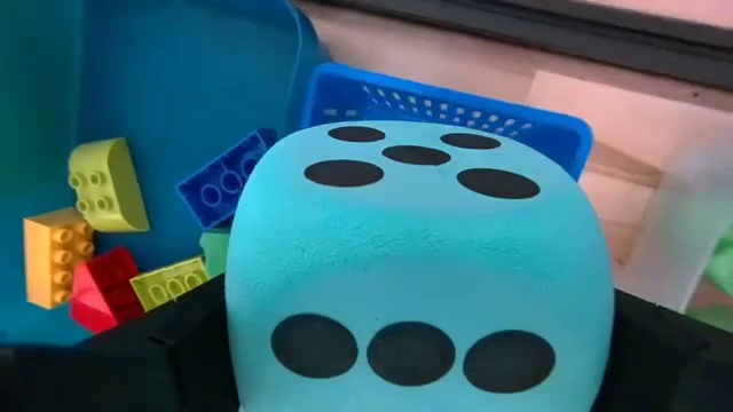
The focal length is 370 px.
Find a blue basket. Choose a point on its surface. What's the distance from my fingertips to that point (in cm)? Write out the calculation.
Where the fingertips would meet: at (403, 270), depth: about 10.9 cm
Blue basket: at (352, 93), depth: about 16.9 cm
Ahead = object depth - fingertip depth = 16.9 - 10.9 = 6.0 cm
Right of the fingertips: about -1.7 cm
Down from the fingertips: about -7.0 cm
Straight-line distance = sqrt(ahead^2 + right^2 + down^2) = sqrt(6.0^2 + (-1.7)^2 + (-7.0)^2) = 9.4 cm
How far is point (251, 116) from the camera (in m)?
0.220
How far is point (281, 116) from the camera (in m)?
0.215
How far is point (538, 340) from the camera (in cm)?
6.4
